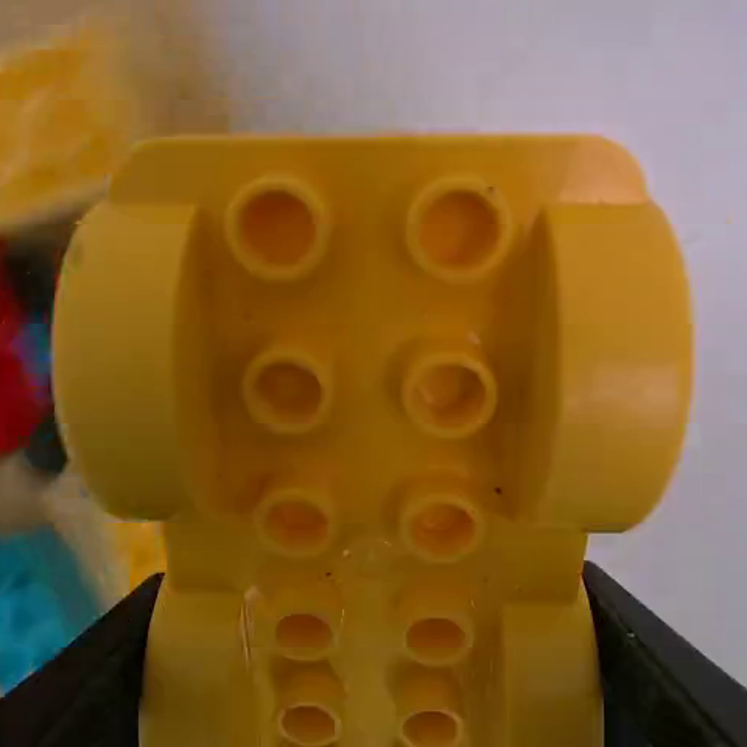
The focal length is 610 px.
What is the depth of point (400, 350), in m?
0.065
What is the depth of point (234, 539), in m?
0.073
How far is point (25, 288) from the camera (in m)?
0.142
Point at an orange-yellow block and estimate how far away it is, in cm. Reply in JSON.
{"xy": [396, 358], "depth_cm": 6.5}
